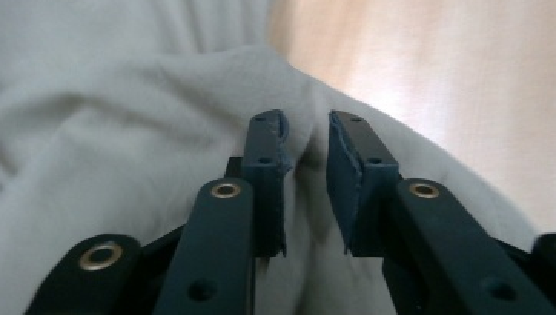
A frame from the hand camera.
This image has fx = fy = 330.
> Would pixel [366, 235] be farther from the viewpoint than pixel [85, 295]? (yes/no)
yes
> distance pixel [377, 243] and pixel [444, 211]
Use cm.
2.3
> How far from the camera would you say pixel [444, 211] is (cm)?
6.9
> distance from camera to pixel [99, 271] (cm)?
5.8
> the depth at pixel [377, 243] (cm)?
8.8
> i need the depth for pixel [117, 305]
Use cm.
5.3
